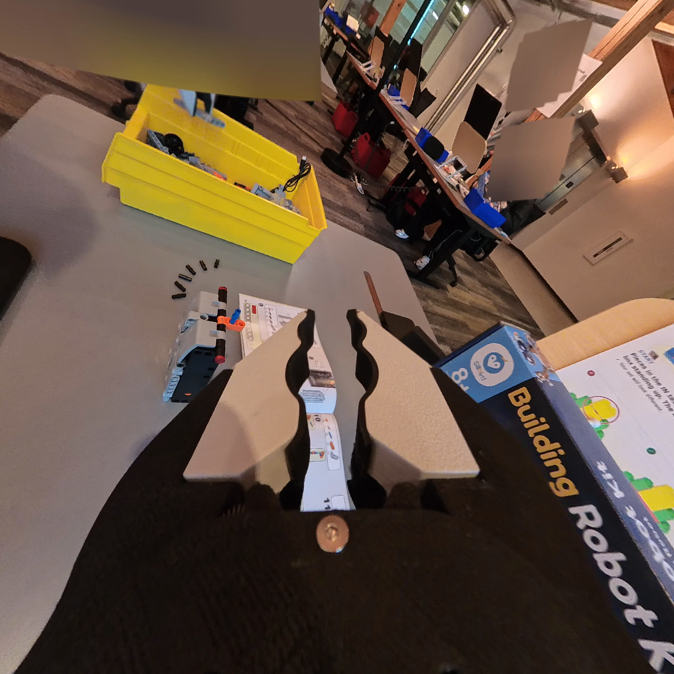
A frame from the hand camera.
In this photo, of the bench near (73, 328) and point (582, 404), the one closer to the camera is the bench near (73, 328).
The camera depth at the part-built grey model near (198, 343) is 8.6 inches.
Straight-line distance, the part-built grey model near (198, 343) to the boxed kit near (547, 419): 11.8 inches.
Of the boxed kit near (547, 419) and the instruction booklet near (321, 419), the camera is farther from the instruction booklet.
